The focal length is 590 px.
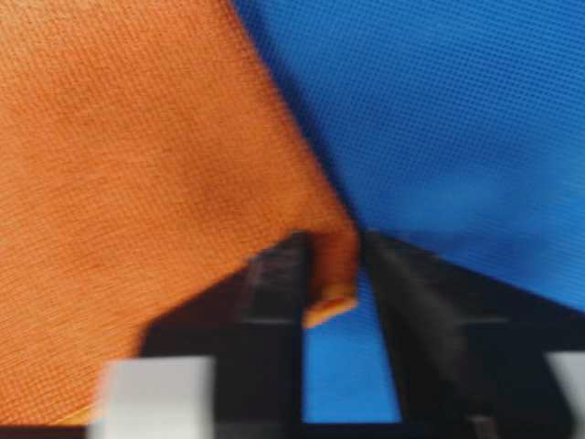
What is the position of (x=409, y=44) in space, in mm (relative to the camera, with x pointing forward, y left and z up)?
(127, -26, 39)

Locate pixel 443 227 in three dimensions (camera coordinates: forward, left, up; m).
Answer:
(0.135, -0.035, 0.000)

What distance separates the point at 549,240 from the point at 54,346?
0.12 m

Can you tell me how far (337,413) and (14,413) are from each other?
0.08 m

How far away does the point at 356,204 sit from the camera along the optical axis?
13.7cm

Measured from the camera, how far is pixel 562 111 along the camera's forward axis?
12.8 centimetres

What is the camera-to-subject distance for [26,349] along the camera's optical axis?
0.15m

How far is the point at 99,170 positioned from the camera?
0.13 m

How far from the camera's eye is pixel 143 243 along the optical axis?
0.13 metres

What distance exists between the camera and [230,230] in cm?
14.5

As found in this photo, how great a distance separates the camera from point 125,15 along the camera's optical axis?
12.5cm

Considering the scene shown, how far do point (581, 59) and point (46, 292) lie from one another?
0.13 meters

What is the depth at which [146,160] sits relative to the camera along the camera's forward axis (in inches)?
5.03

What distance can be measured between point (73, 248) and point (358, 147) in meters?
0.07

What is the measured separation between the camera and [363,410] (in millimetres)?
143

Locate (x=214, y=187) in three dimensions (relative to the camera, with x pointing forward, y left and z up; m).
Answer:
(0.128, 0.016, 0.009)

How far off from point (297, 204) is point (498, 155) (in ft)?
0.16
